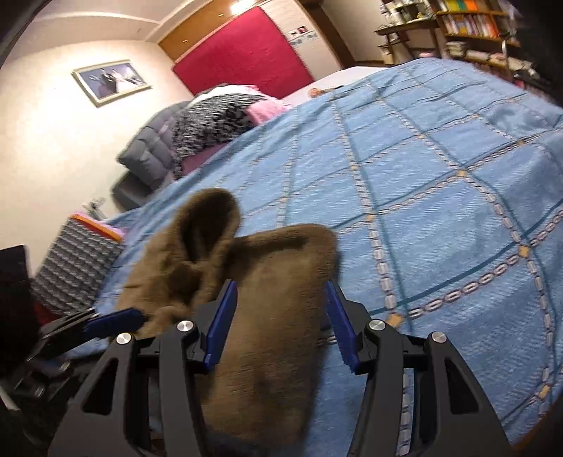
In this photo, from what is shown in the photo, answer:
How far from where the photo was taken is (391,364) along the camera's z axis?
52 mm

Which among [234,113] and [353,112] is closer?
[353,112]

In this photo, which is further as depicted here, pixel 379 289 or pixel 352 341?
pixel 379 289

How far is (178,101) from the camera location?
2535mm

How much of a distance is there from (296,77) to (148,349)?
363.3 cm

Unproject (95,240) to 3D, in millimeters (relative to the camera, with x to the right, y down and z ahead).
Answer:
(-808, 45, 696)

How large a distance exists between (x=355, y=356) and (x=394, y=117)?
452mm

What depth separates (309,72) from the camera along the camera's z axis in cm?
275.8

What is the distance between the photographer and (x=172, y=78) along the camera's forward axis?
2561mm

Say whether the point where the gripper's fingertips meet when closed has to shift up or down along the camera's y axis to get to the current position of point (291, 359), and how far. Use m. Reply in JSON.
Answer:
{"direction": "down", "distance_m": 0.049}

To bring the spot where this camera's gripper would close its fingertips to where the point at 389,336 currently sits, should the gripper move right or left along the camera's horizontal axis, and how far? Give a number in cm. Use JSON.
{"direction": "right", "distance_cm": 3.9}

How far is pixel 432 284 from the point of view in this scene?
0.441 ft

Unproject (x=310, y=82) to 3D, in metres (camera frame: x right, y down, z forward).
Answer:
(0.473, -2.326, 2.800)

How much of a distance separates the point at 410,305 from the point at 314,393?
0.101 metres

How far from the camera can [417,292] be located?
0.140m

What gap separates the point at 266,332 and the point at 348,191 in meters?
0.226

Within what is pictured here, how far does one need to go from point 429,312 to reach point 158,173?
5.760 ft

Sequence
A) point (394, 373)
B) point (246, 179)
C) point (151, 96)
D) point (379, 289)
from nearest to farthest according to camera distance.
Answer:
point (394, 373), point (379, 289), point (246, 179), point (151, 96)

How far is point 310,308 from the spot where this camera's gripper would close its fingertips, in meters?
0.038

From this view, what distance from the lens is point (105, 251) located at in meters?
0.699

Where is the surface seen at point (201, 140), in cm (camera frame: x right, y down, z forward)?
(-44.6, -50.9, 110.0)

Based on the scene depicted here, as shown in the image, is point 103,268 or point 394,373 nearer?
point 394,373

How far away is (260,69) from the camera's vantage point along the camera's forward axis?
269.5 centimetres

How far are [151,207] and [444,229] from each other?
1034mm

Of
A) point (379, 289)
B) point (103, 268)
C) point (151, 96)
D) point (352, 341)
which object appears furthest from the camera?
point (151, 96)

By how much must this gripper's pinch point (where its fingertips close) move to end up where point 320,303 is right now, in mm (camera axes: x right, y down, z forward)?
(30, 20, 28)

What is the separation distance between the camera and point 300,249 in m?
0.198
